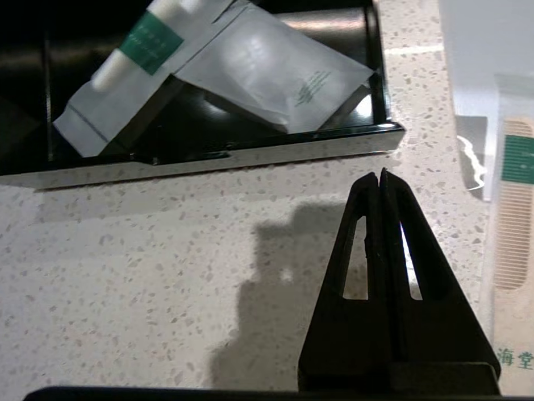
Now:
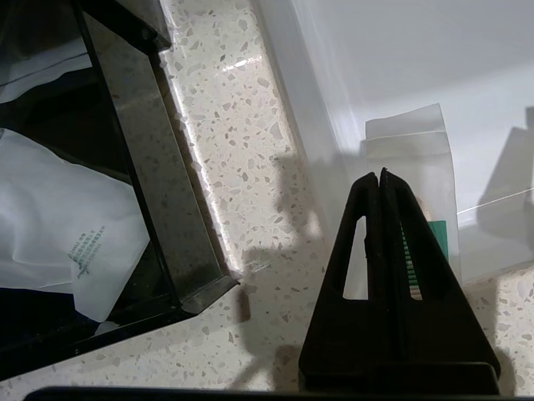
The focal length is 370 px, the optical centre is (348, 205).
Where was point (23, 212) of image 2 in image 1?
[267, 53]
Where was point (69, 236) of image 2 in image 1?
[302, 73]
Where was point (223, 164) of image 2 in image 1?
[392, 69]
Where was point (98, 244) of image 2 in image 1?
[324, 82]
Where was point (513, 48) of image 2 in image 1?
out of view
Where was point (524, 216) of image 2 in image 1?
out of view
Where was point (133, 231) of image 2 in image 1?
[347, 82]
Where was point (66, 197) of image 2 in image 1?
[302, 49]
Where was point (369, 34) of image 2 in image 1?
[470, 35]
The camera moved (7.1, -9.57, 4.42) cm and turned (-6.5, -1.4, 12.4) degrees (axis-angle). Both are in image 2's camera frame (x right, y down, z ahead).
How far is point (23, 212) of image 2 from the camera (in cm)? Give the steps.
Same point in image 1: (267, 53)
Lens distortion: small
With the camera's turn undone = (267, 53) rotated by (6.5, 1.4, -12.4) degrees = (236, 24)
Disparity in x = 236 - 23 = 213 px
Pixels from centre = 236 - 348 = -112 px
Depth = (focal length · move right - pixels from centre · move ahead) / disparity = (370 · 7.1 - (-112) · 4.42) / 213 = (2627 - (-495.04)) / 213 = 3122.04 / 213 = 14.7 cm
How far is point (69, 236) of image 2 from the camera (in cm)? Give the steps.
Same point in image 1: (302, 73)
Lens distortion: small
With the camera's turn undone = (302, 73) rotated by (6.5, 1.4, -12.4) degrees = (276, 37)
Disparity in x = 276 - 69 = 207 px
Pixels from centre = 276 - 348 = -72 px
Depth = (focal length · move right - pixels from centre · move ahead) / disparity = (370 · 7.1 - (-72) · 4.42) / 207 = (2627 - (-318.24)) / 207 = 2945.24 / 207 = 14.2 cm
